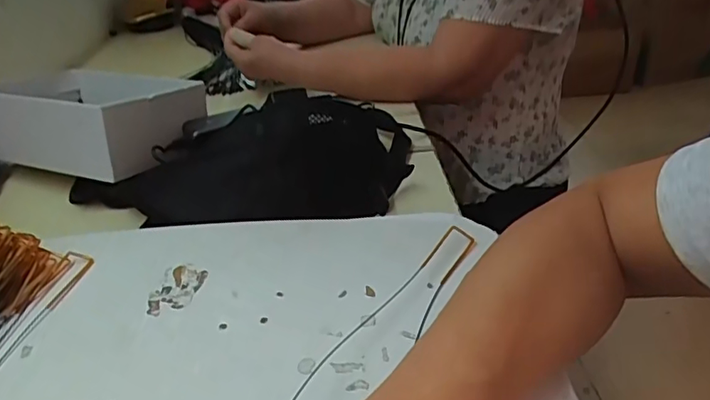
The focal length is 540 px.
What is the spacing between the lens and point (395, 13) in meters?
0.826

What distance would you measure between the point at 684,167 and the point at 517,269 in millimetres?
100

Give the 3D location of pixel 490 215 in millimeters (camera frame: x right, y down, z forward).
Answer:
(230, 26, 910)

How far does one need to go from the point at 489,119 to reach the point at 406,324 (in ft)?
1.850

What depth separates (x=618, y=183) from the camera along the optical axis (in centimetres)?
32.0

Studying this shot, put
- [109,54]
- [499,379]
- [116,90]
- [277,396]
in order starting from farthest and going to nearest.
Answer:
[109,54]
[116,90]
[277,396]
[499,379]

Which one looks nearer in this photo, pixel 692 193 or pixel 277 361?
pixel 692 193

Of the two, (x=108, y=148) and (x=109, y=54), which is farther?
(x=109, y=54)

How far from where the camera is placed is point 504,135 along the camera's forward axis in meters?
0.860

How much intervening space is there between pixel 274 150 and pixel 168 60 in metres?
0.696

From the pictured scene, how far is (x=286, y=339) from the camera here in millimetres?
332

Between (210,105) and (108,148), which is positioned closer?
(108,148)

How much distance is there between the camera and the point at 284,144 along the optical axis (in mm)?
528

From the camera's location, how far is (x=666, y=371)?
105.0 cm

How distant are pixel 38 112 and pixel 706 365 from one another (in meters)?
1.199

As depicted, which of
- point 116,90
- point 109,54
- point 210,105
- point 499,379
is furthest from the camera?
point 109,54

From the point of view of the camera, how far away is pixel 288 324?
0.343 meters

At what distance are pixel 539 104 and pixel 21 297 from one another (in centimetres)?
78.9

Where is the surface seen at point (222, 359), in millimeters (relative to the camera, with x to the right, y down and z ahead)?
(-79, 94, 318)

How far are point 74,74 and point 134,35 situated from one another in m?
0.585

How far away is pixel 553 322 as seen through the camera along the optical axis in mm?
271

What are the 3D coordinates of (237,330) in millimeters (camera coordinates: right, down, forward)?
(-74, 82, 339)

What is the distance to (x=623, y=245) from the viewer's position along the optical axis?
0.983ft
